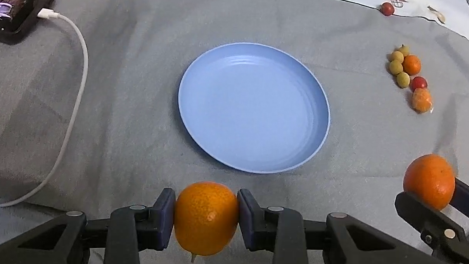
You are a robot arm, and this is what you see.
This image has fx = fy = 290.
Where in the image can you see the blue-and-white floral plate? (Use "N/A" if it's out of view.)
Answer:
N/A
Give the pixel coordinates of the blue plate. (Use "N/A" if it's out of view.)
Answer:
[309, 133]
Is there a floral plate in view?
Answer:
Nope
